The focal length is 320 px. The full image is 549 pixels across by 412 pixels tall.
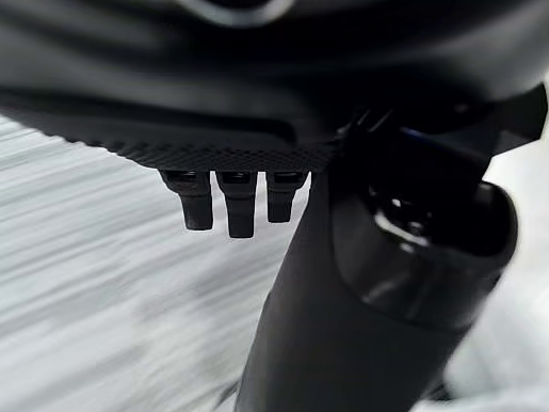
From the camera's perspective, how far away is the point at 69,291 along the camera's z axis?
1.958 feet

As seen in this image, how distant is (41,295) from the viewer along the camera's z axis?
0.59m

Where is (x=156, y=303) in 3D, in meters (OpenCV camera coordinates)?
(-0.220, 0.182, 0.610)

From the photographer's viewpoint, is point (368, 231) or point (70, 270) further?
point (70, 270)

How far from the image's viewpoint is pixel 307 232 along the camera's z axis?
8.4cm

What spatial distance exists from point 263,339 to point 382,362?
4.0 centimetres

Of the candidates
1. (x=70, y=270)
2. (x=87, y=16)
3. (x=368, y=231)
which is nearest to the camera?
(x=87, y=16)

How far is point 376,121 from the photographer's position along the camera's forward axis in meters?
0.07

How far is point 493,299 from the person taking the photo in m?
0.29

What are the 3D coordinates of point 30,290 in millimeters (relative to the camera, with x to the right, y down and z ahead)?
(-434, 151, 587)

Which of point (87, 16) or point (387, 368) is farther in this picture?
point (387, 368)

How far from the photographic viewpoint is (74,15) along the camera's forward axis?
4.7 cm

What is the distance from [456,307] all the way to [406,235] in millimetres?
18

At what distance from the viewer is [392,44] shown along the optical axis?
0.05 metres

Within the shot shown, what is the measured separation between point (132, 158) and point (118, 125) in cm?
1.9

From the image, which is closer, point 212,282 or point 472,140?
point 472,140

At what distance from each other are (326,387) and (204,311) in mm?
557

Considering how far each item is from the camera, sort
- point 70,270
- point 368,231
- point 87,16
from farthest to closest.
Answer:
point 70,270, point 368,231, point 87,16

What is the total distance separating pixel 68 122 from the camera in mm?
61

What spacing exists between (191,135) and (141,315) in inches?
24.47

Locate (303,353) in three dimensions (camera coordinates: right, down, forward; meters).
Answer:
(0.009, 0.043, 0.095)

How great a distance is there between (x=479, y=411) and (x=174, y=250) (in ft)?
1.74

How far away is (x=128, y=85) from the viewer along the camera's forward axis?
0.06 m
